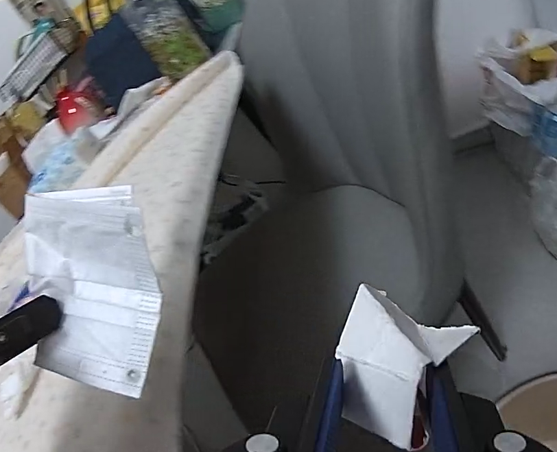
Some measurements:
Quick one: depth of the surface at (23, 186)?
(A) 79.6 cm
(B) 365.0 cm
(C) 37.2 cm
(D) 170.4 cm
A
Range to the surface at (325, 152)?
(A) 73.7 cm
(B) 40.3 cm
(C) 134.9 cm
A
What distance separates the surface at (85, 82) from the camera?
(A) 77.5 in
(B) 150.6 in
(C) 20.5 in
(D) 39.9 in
D
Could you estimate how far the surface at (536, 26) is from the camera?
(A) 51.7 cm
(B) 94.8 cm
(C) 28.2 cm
B
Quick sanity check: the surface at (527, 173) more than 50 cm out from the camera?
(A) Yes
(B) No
A
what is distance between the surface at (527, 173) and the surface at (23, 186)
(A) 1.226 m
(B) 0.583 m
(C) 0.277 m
A
